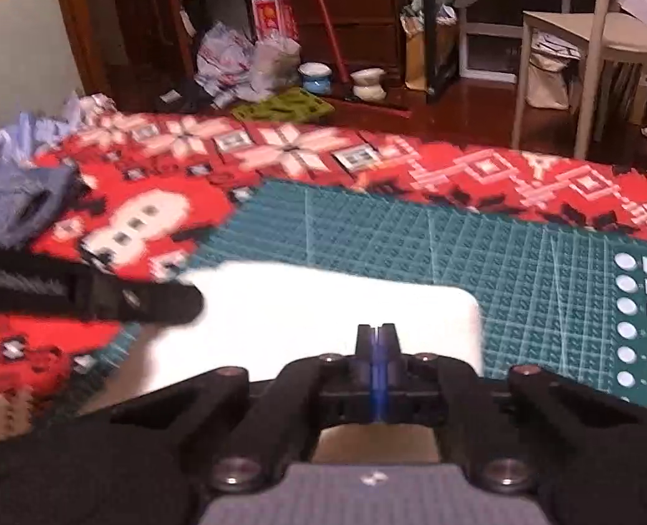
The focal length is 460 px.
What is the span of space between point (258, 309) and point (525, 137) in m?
1.430

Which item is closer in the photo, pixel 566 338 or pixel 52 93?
pixel 566 338

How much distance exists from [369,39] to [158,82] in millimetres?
1211

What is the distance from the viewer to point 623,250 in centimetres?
24.5

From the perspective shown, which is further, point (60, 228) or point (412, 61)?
point (412, 61)

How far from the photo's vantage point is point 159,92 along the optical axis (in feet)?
6.939

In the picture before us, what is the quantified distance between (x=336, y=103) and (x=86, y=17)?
1.126 metres

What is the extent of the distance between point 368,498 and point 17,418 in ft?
0.839

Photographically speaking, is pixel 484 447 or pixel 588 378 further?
pixel 588 378

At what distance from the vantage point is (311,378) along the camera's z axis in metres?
0.092

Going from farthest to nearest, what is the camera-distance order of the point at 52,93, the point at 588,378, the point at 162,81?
the point at 162,81
the point at 52,93
the point at 588,378

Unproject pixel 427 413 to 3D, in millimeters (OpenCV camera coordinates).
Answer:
(21, 32, 92)

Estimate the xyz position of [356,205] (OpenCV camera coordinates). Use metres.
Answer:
(0.023, -0.040, 0.323)

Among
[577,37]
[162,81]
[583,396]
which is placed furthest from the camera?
[162,81]

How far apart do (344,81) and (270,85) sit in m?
0.409

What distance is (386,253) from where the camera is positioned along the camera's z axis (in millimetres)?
280

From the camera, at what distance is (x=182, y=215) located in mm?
347

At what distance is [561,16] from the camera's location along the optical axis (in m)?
0.976

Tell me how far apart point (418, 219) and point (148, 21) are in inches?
106.58

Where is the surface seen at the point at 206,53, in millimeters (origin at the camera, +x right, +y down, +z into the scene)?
(-590, -991, 2030)

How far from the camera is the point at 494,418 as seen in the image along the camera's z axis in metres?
0.070

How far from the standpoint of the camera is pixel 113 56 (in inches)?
106.37

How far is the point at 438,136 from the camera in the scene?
144.0 centimetres
